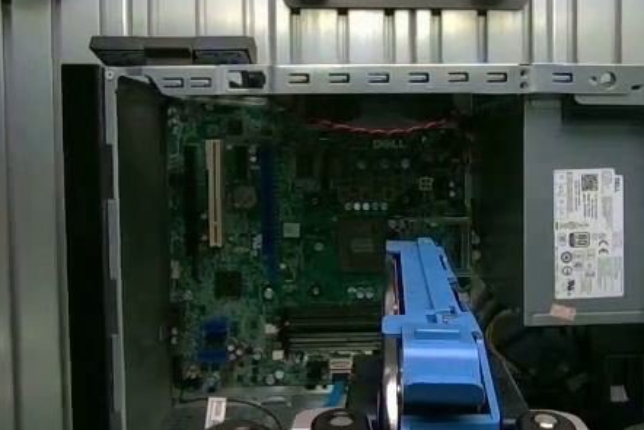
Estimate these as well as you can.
From where the picture was taken, the white sticker at (589, 231) is about 34.2 centimeters away.
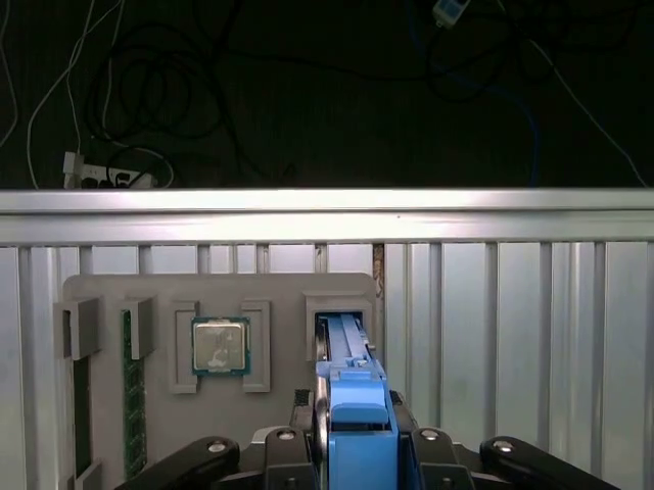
From where the picture was taken, the grey parts tray at (276, 297) is about 26.6 centimeters away.
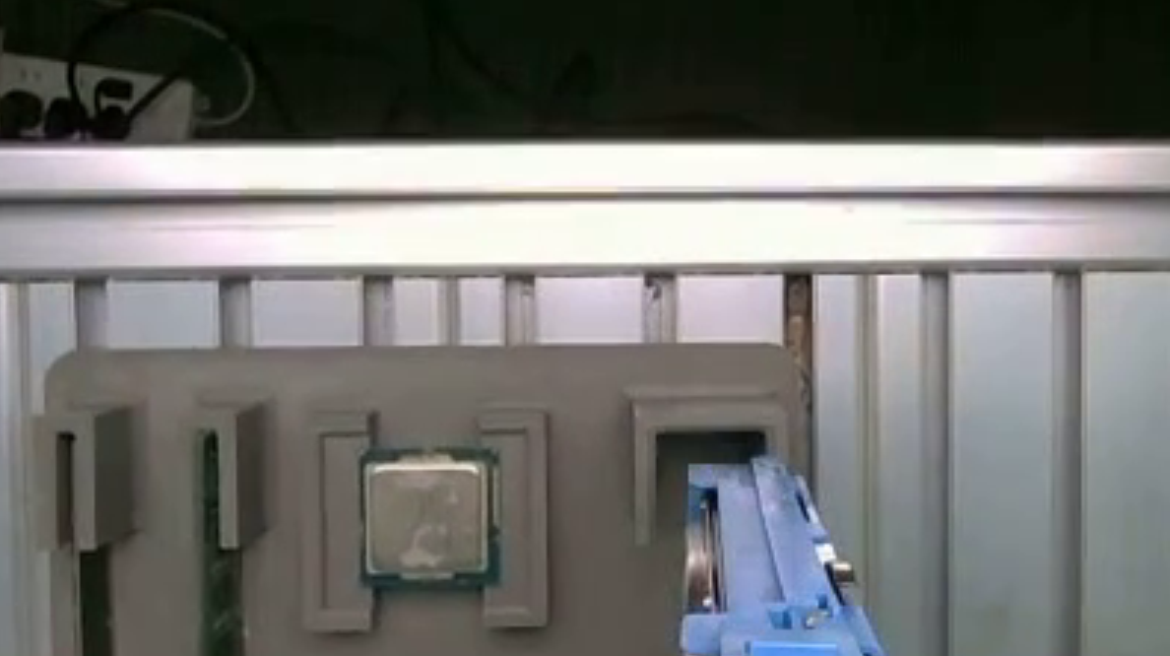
From where the picture was taken, the disk at (775, 604) is about 15.3 centimeters away.
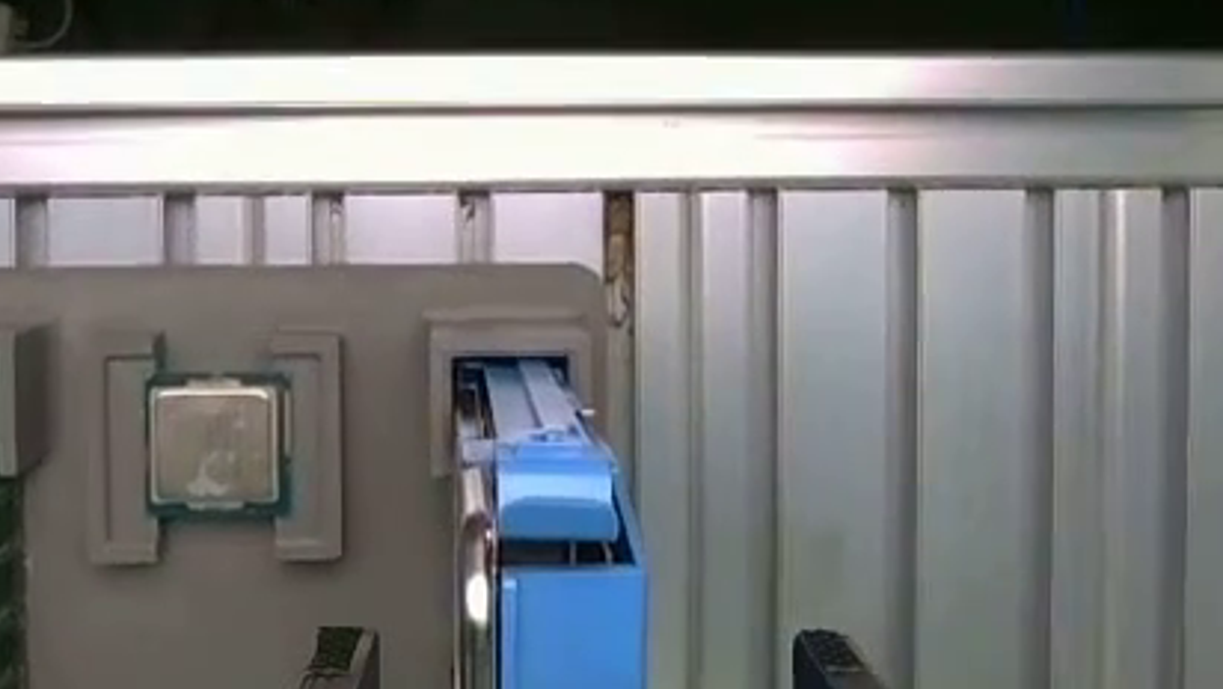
From where the picture was taken, the disk at (565, 619) is about 16.3 centimeters away.
